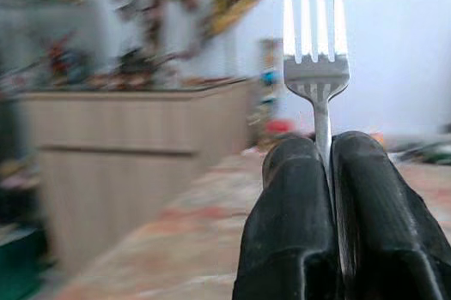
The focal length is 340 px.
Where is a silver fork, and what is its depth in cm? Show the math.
Location: (318, 80)
Edges: (285, 84), (347, 81)
Apparent size = sqrt((347 - 285)^2 + (84 - 81)^2) = 62 px
Physical size: about 2.0 cm
Depth = focal length * physical size / apparent size = 340 * 2.0 / 62 = 11.0 cm
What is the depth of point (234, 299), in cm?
6.4
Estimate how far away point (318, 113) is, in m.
0.108
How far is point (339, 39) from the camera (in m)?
0.120
